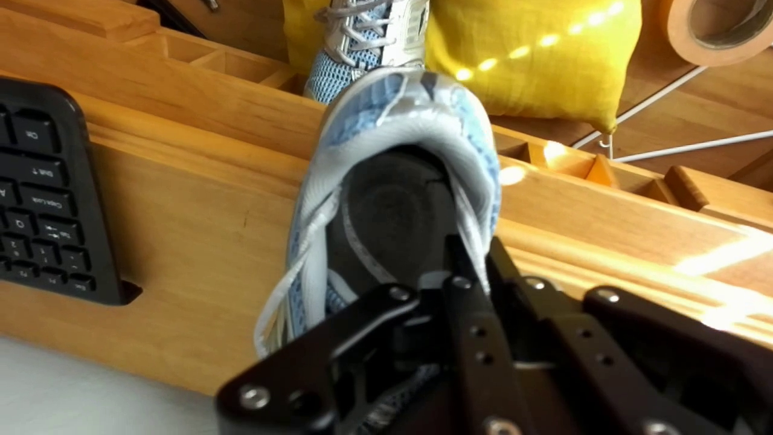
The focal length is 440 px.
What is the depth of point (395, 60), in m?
0.362
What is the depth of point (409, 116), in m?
0.132
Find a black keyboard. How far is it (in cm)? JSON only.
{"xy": [57, 260], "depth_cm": 26.0}
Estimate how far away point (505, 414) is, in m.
0.072
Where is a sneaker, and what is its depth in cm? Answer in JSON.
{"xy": [377, 28], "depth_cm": 35.2}
